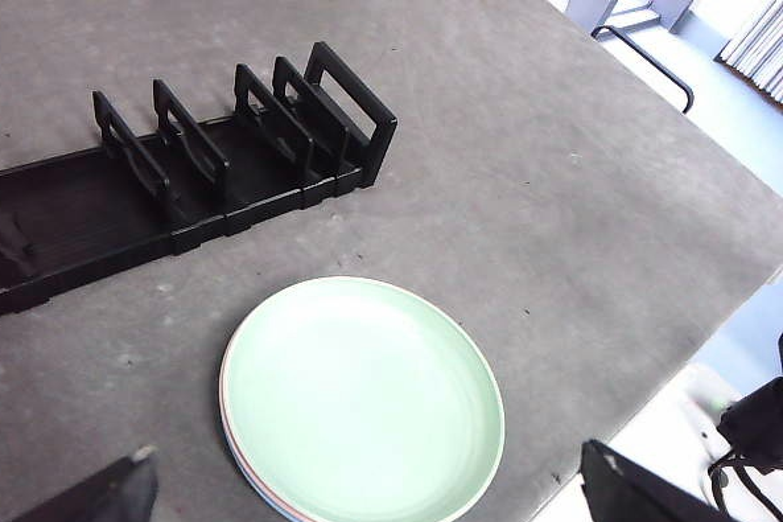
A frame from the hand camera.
### Would the gripper still be short of the green plate at (362,399) after advancing 58cm in the direction it points?
no

### How far should the hand move laterally to line up with the green plate at (362,399)?
0.7cm left

